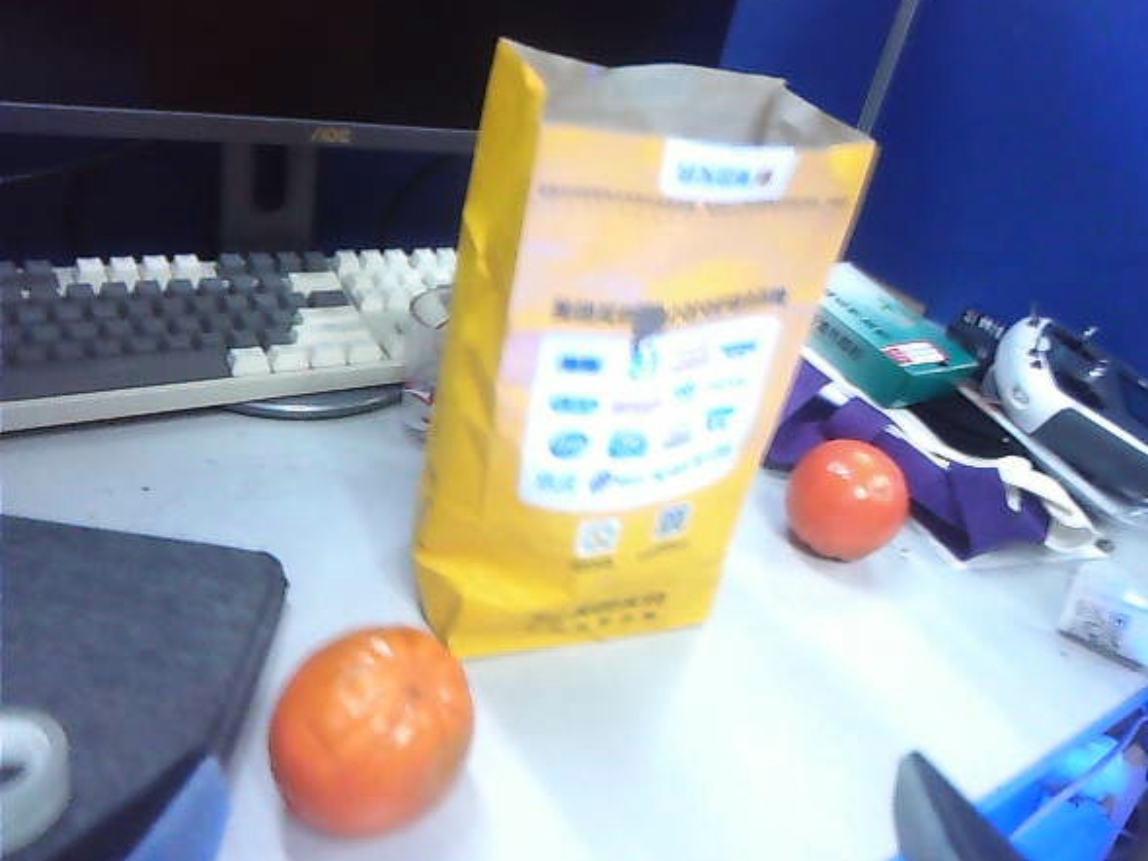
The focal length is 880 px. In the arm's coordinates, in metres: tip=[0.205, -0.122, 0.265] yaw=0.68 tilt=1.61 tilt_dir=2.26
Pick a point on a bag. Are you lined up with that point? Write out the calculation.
Bag: pixel (659, 211)
Spot straight below the gripper: below the picture
Error right in the picture ≈ 0.014 m
Error up in the picture ≈ 0.250 m
Picture right, in the arm's axes = (cos(yaw), sin(yaw)) = (cos(0.68), sin(0.68)) = (0.778, 0.629)
Picture up, in the arm's axes = (-sin(yaw), cos(yaw)) = (-0.629, 0.778)
Move = error right · picture right + error up · picture up = 0.014 · (0.778, 0.629) + 0.250 · (-0.629, 0.778) = (-0.146, 0.203) m
Goal = tip + move = (0.205, -0.122) + (-0.146, 0.203) = (0.059, 0.081) m
Distance to move = √((-0.146)² + 0.203²) = 0.250 m
Lined up (within 0.02 m)? 0.250 ≥ 0.02, so no
